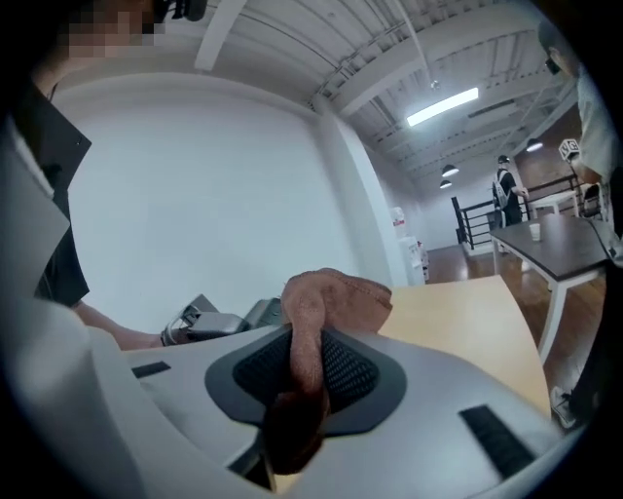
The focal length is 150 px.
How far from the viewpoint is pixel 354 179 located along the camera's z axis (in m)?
1.294

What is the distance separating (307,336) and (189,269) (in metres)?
0.701

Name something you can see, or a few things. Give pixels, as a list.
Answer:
- cloth (326,297)

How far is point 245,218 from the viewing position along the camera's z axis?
0.761 metres

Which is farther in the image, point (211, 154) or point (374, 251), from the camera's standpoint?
point (374, 251)

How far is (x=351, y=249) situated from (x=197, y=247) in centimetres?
120.8

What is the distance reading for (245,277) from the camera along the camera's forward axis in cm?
70.5

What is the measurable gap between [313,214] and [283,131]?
81.9 centimetres

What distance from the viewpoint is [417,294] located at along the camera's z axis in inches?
22.90

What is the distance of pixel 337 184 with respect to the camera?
1422 millimetres

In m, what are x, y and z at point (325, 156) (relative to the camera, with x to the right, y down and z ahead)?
(0.167, -0.973, 1.403)

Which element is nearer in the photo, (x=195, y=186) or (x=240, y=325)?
(x=240, y=325)

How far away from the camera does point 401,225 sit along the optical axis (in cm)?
178.5

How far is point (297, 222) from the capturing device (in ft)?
3.251

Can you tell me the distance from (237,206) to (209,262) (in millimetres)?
333

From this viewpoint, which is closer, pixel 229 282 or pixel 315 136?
pixel 229 282

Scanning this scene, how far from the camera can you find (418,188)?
3983 mm

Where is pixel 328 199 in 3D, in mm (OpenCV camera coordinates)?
(167, -436, 1269)
